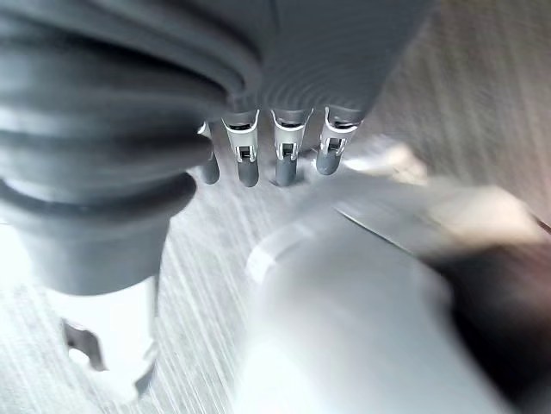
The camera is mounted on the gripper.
**Question:** which one is more distant the spot at pixel column 404, row 304 or the spot at pixel column 103, row 247
**Answer:** The spot at pixel column 404, row 304.

**Question:** Work out how far the spot at pixel column 478, row 363 is from the camera's viewpoint. I need it in centimetres. A rough figure will do.
**Answer:** ~13 cm.

**Question:** So how far is the spot at pixel column 363, row 80 from the spot at pixel column 139, row 327? I need it in centimetres. A rough figure will do.
**Answer:** ~10 cm.

**Question:** distance camera the spot at pixel column 139, row 327
I need it in centimetres. A rough figure will do.
**Answer:** ~8 cm.

**Question:** I need to know if the spot at pixel column 363, row 80 is closer than 10 cm to the camera.
**Answer:** Yes.

**Question:** Identify the one closer to the camera: the spot at pixel column 436, row 265 or the spot at pixel column 336, row 93.
**Answer:** The spot at pixel column 336, row 93.

